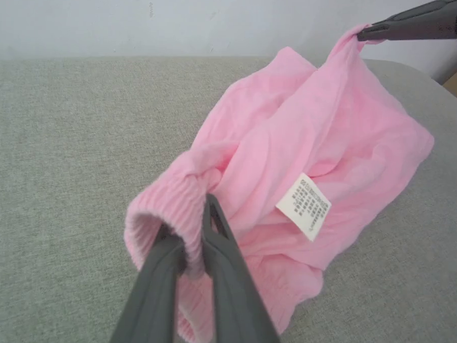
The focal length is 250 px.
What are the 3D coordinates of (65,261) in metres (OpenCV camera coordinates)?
(-0.089, 0.049, 0.124)

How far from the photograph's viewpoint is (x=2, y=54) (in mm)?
336

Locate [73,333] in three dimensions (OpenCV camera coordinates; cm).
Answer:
(-7.5, 7.8, 10.7)

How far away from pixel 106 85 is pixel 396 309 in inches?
11.73

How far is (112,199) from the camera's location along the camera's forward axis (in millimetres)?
154

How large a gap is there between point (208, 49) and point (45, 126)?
37.5cm

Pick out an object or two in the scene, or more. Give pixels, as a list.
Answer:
- waistband (179,203)

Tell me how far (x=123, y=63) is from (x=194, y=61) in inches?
3.42

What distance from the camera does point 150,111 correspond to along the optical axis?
0.723 feet

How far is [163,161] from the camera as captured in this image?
0.609 ft

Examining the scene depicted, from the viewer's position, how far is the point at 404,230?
0.705 feet

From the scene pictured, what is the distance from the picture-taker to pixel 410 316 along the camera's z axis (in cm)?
17.0

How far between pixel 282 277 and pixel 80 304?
107 mm

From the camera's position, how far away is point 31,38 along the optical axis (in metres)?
0.339

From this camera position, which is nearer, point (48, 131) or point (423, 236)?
point (48, 131)

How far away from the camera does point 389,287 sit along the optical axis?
177 millimetres

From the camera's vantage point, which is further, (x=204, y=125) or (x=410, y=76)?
(x=410, y=76)

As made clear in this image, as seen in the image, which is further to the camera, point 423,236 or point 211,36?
point 211,36
